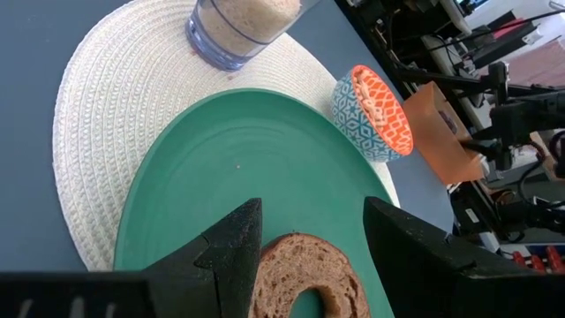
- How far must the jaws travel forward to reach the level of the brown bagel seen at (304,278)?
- 5 cm
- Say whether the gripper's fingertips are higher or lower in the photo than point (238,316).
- Higher
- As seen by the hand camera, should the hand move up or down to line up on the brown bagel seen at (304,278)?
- Down
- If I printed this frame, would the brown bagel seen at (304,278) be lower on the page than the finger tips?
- Yes
